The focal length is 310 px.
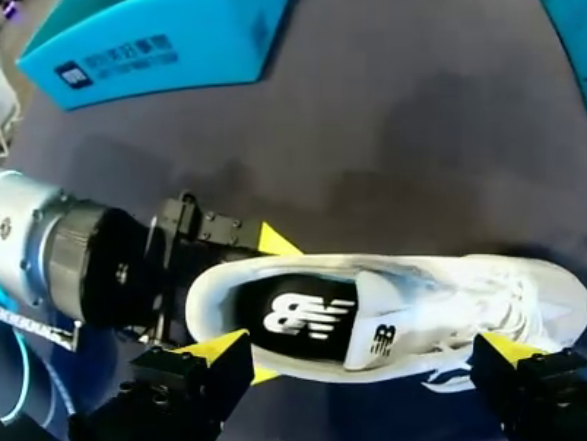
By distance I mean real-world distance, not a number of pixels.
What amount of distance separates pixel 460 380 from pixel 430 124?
0.228 m

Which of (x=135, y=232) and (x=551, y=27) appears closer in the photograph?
(x=135, y=232)

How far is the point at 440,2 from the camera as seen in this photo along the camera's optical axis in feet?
1.012

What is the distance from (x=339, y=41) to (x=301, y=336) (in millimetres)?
309

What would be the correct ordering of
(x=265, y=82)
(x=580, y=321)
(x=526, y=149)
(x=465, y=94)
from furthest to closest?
(x=265, y=82), (x=465, y=94), (x=526, y=149), (x=580, y=321)

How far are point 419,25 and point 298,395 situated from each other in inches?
16.54

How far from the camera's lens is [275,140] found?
0.288 metres

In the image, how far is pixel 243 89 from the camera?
31.4 cm

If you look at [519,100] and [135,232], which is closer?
[135,232]

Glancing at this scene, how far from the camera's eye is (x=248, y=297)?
0.687 ft

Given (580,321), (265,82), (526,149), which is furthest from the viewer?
(265,82)

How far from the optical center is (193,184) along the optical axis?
0.294 meters

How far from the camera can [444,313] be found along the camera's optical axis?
13.8cm

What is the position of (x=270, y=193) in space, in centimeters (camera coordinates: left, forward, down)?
(2.1, 27.5, -2.4)

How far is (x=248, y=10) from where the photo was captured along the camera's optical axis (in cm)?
24.5

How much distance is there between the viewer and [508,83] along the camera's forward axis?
10.24 inches

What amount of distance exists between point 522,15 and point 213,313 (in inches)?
20.71

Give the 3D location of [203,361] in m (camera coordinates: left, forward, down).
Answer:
(0.030, 0.087, 0.043)

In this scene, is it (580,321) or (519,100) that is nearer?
(580,321)

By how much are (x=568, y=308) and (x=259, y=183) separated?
278 millimetres

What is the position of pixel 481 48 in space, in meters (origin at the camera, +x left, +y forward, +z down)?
(-0.213, 0.278, -0.214)

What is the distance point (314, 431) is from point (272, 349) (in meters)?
0.092

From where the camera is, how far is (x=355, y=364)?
0.135m
